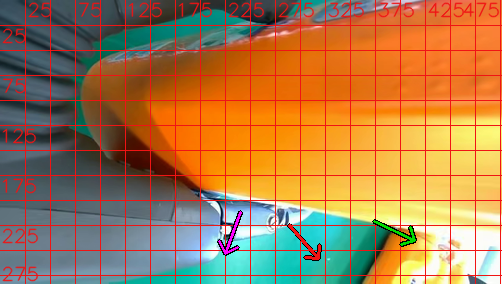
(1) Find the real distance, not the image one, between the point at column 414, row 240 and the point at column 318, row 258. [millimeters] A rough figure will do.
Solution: 168 millimetres
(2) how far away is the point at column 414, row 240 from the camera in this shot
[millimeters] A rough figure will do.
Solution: 376 millimetres
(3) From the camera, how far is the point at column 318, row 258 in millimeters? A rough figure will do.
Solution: 319 millimetres
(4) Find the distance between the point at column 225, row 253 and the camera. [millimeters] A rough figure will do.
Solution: 245 millimetres
